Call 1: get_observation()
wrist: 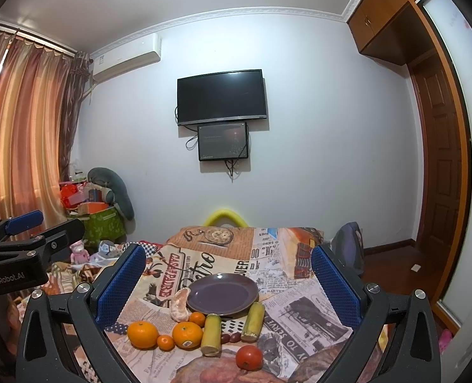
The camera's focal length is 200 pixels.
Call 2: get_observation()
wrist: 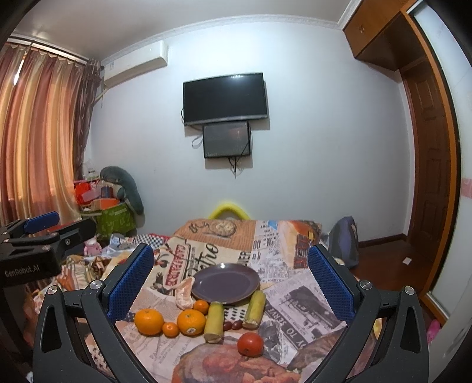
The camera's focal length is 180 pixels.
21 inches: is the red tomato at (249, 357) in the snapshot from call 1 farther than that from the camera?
No
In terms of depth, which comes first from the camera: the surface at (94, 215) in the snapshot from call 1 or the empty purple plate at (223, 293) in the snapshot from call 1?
empty purple plate at (223, 293) in the snapshot from call 1
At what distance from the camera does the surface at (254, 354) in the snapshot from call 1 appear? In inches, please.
9.8
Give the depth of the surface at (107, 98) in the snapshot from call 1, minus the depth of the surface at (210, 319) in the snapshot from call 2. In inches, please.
50.6
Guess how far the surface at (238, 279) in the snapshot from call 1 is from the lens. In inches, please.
21.1
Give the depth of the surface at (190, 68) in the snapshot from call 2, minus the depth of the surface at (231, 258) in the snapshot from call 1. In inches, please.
28.3
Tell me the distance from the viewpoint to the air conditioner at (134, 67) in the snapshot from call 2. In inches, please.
53.7
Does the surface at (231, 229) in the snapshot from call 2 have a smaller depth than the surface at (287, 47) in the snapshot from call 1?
Yes
